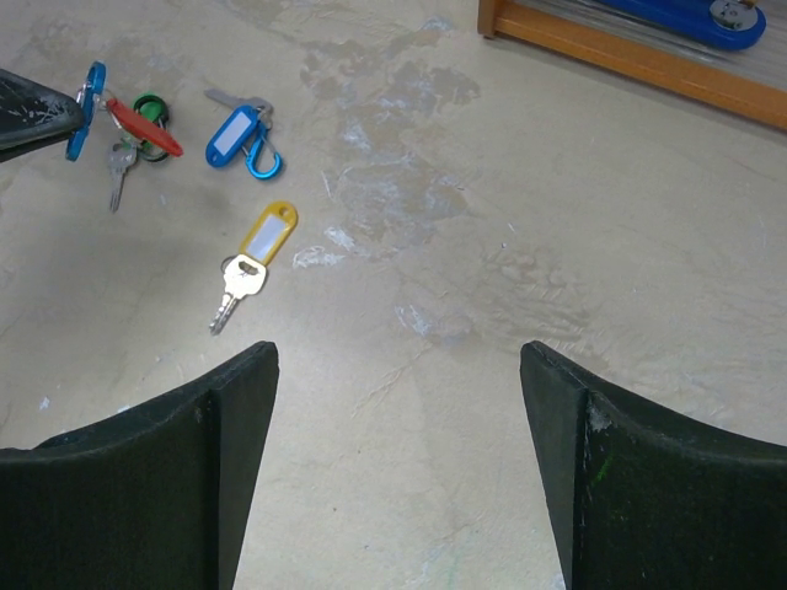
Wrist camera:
Moving a pointer rightward across the image, is the yellow-tagged key @ (277, 221) reached after the red-tagged key @ (135, 123)?
(a) yes
(b) no
=> a
For a vector drawn from the red-tagged key @ (135, 123) to the yellow-tagged key @ (277, 221) in image coordinates, does its horizontal component point right or left?
(a) left
(b) right
=> b
